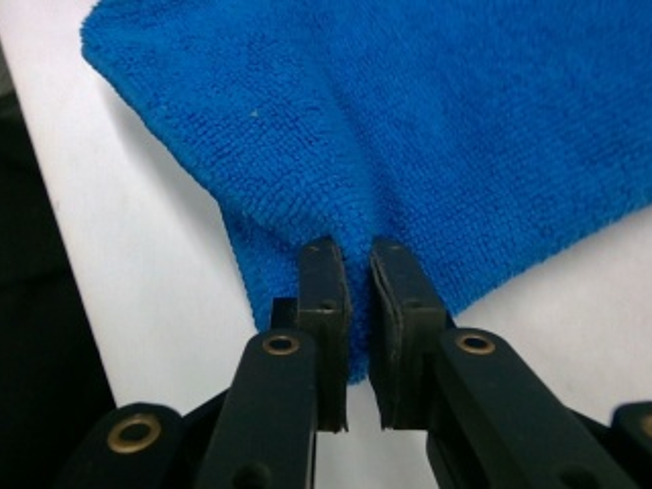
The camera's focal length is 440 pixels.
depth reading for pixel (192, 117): 109 millimeters.
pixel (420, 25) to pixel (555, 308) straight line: 92 millimeters.
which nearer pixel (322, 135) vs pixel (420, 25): Pixel (322, 135).
